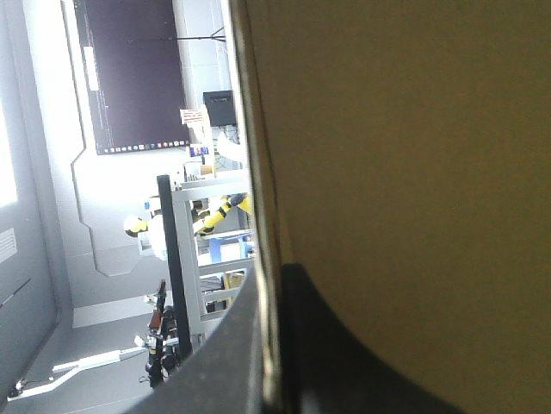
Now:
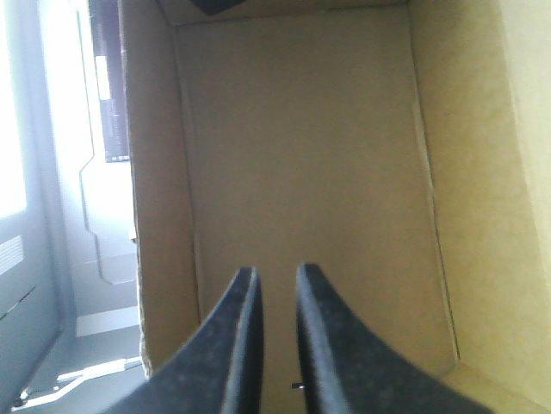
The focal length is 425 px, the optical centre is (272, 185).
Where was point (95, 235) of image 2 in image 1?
[89, 228]
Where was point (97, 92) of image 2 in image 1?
[86, 84]
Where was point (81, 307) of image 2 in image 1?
[77, 299]
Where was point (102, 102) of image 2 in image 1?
[91, 94]
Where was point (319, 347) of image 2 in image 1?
on the gripper
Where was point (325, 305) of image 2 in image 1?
on the gripper
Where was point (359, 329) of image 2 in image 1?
on the gripper
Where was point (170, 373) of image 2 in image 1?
on the gripper
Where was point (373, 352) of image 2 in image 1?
on the gripper
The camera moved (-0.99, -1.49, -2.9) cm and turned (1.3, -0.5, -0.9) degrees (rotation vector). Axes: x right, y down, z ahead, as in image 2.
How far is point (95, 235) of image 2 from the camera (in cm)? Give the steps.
In image 1: (89, 228)
Lens distortion: small
With the camera's turn undone = (89, 228) rotated by (-1.3, 0.5, 0.9) degrees = (92, 235)
Parallax in x = 92 − 95 = -3 px, too small to triangulate
Depth by eye ≈ 408.2 cm
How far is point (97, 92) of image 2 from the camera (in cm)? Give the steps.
In image 1: (86, 84)
Lens distortion: small
With the camera's turn undone = (86, 84) rotated by (-1.3, 0.5, 0.9) degrees = (93, 92)
Parallax in x = 93 − 97 = -4 px, too small to triangulate
Depth by eye ≈ 393.4 cm
